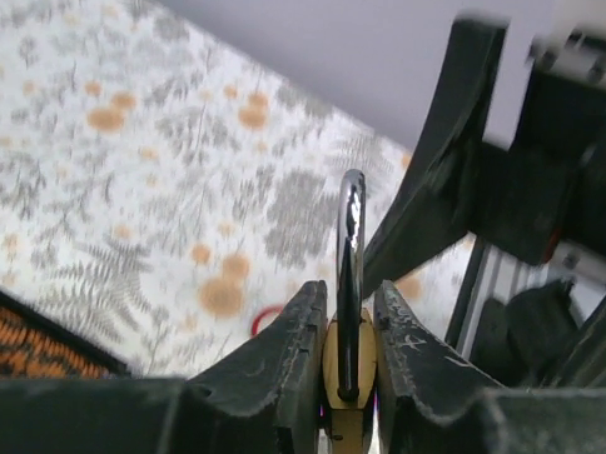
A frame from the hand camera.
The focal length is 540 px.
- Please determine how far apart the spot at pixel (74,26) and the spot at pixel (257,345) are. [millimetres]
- approx. 758 millimetres
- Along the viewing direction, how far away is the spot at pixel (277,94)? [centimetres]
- approx. 78 centimetres
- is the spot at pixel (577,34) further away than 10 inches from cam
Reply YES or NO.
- NO
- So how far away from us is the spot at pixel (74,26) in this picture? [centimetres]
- approx. 74 centimetres
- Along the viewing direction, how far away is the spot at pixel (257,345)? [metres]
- approx. 0.10 metres
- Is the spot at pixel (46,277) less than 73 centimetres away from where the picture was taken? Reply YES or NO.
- YES
